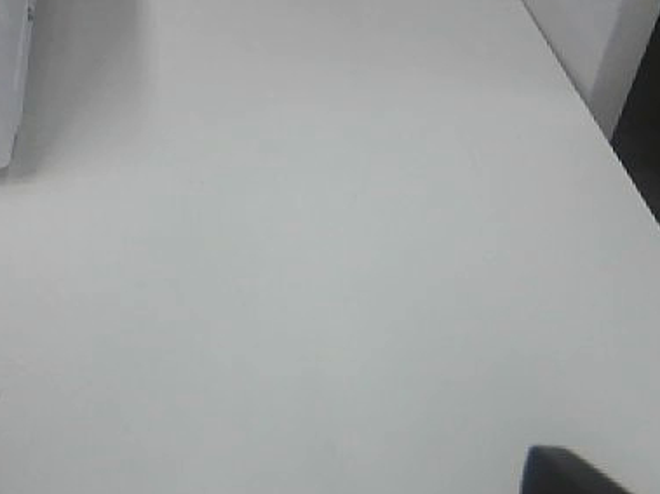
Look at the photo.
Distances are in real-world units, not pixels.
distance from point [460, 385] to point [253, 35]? approx. 32.2 centimeters
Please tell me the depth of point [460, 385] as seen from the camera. approx. 41.6 centimeters
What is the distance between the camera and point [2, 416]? approx. 39.2 centimeters
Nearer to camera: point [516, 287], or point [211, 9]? point [516, 287]
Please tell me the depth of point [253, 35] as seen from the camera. approx. 62.4 centimeters
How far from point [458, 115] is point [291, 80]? approx. 11.3 centimeters
